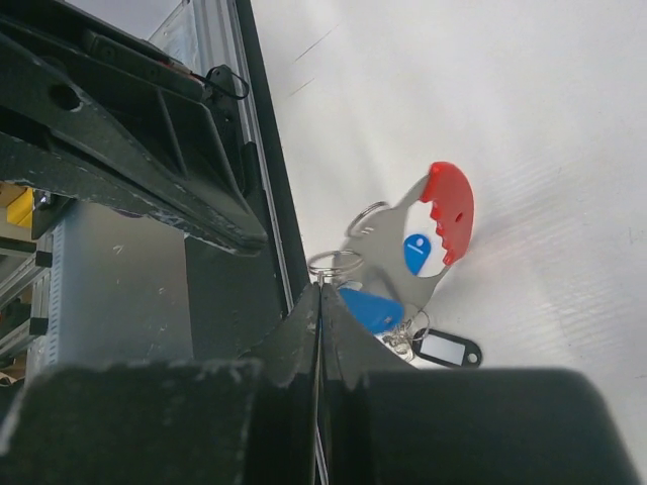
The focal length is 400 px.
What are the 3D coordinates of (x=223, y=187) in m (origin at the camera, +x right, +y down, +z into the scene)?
(-0.042, -0.025, 0.164)

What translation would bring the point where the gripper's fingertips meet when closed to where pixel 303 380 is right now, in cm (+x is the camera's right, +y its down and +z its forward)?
(-0.2, 0.3, -8.8)

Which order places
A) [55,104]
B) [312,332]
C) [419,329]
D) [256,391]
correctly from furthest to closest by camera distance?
1. [419,329]
2. [55,104]
3. [312,332]
4. [256,391]

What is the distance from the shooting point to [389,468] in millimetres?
29

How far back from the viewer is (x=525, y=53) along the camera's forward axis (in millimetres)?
286

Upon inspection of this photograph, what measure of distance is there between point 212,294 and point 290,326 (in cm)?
34.1

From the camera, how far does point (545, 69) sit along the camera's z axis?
0.904 ft

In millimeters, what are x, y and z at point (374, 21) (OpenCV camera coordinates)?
(48, -219, 380)

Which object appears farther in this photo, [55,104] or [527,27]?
[527,27]

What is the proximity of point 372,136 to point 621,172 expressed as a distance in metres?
0.19

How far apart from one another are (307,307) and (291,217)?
0.912ft

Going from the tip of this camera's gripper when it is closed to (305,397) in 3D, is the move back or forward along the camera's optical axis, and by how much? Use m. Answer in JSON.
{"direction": "back", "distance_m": 0.101}

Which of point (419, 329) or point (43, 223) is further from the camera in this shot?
point (43, 223)

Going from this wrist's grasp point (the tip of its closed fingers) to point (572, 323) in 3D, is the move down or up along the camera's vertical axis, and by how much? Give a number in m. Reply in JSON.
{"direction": "down", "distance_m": 0.028}

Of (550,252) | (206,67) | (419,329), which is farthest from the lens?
(206,67)

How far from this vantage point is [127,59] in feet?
0.52

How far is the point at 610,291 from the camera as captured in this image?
22.7 cm

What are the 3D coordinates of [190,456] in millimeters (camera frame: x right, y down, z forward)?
(-10, 16, 29)

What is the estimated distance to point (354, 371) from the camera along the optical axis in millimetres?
73

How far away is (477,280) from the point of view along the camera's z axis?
0.27 metres

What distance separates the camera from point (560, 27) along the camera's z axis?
0.28 m

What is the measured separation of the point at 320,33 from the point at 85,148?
0.35m

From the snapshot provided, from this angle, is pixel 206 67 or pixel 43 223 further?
pixel 43 223

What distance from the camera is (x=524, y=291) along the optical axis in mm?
253

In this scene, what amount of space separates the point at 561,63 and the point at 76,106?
11.60 inches

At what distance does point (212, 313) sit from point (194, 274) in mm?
59

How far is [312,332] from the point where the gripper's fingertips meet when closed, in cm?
5.3
